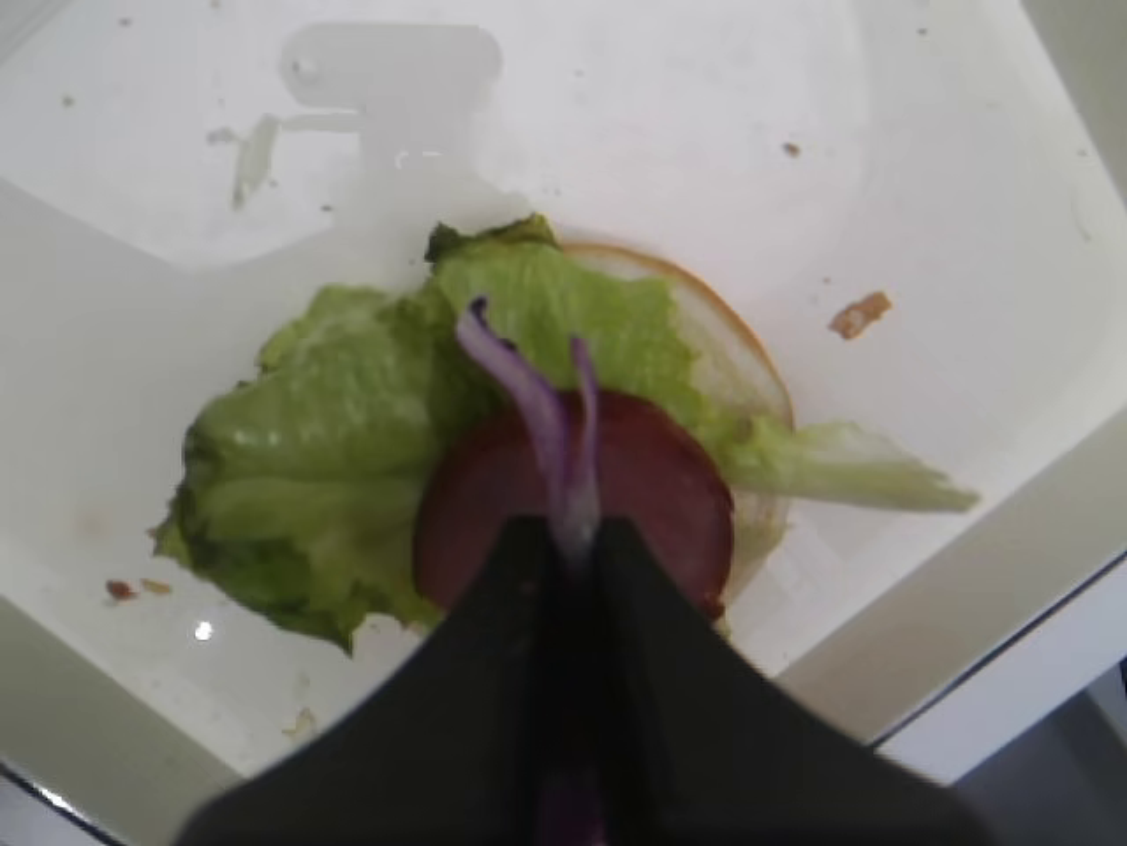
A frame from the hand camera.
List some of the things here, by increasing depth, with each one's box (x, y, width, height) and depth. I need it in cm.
- green lettuce leaf: [153, 215, 821, 435]; 14.3 cm
- red meat slice: [414, 391, 320, 226]; 15.0 cm
- bread bun slice: [562, 241, 232, 364]; 16.4 cm
- white tray: [0, 0, 1127, 842]; 17.9 cm
- brown food crumb: [829, 293, 64, 47]; 18.6 cm

